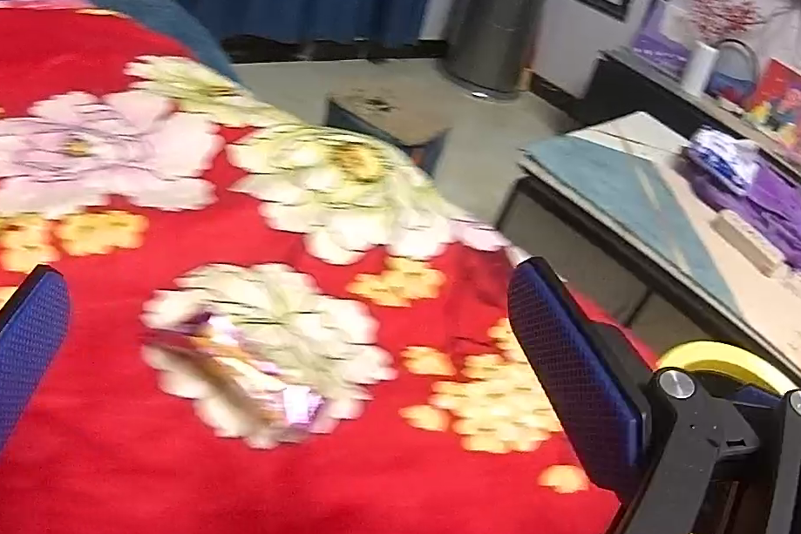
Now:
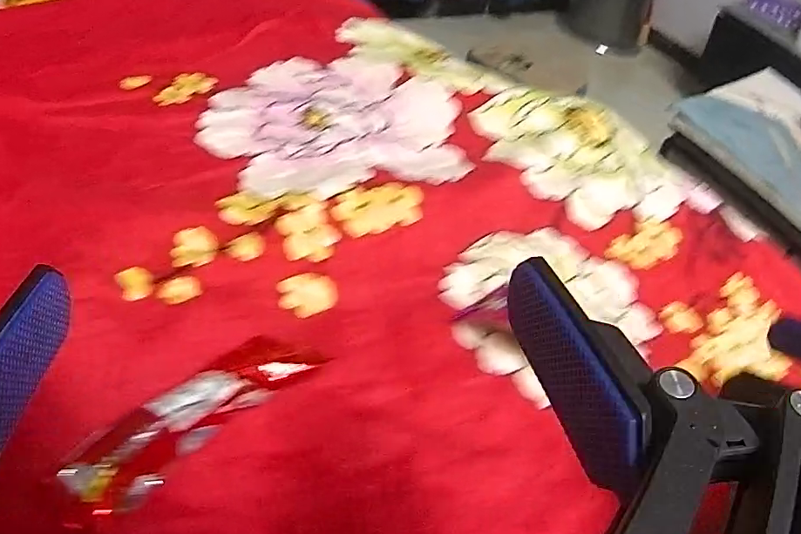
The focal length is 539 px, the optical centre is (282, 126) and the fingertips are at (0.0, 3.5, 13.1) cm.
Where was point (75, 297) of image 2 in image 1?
out of view
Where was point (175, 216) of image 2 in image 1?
out of view
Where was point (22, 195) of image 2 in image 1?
out of view
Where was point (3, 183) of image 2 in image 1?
out of view
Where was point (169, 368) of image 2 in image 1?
out of view
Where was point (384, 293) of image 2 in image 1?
[87, 310]
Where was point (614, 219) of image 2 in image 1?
[364, 255]
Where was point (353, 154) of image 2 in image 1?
[99, 181]
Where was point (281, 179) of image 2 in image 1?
[24, 200]
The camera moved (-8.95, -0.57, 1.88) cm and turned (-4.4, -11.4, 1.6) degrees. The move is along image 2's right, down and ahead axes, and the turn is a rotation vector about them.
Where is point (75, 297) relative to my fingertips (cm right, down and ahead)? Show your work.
Same point in image 1: out of view, so can't triangulate
Depth ~ 19.5 cm
Right of the camera ~ -8.2 cm
Down from the camera ~ 6.8 cm
From the fingertips = (right, down, depth) - fingertips = (-8.2, 6.8, 19.5) - (0.0, 3.5, 13.1) = (-8.2, 3.3, 6.4) cm
Is that point where the fingertips would close? no
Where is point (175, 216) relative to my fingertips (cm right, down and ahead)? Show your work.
Same point in image 1: out of view, so can't triangulate
Depth ~ 25.6 cm
Right of the camera ~ -5.2 cm
Down from the camera ~ 4.4 cm
From the fingertips = (right, down, depth) - fingertips = (-5.2, 4.4, 25.6) - (0.0, 3.5, 13.1) = (-5.2, 0.9, 12.5) cm
Is that point where the fingertips would close? no
